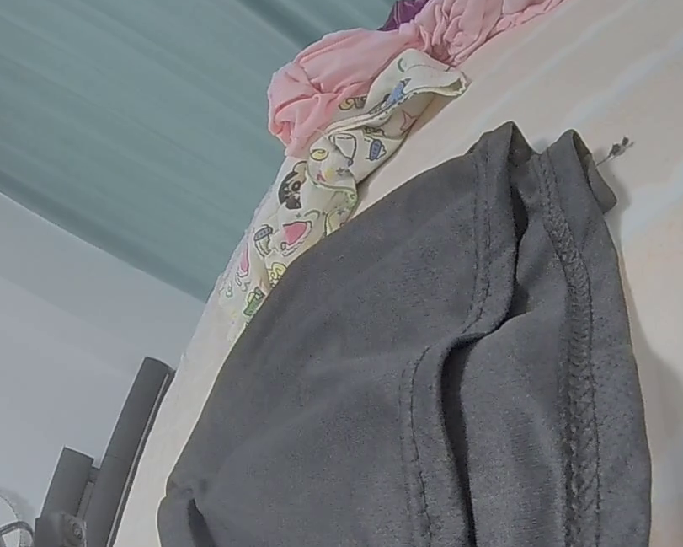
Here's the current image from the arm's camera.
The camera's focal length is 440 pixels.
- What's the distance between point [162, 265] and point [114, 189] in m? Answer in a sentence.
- My estimate is 0.54 m.
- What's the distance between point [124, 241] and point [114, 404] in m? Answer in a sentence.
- My estimate is 0.90 m.
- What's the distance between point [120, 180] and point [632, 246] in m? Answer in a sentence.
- My estimate is 2.50 m.
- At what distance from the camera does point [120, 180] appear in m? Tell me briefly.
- Looks like 2.25 m.
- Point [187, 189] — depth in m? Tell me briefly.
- Roughly 2.22 m from the viewpoint.
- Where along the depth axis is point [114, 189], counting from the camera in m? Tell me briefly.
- Depth: 2.30 m.
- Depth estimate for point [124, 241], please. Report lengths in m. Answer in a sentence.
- Its depth is about 2.55 m.
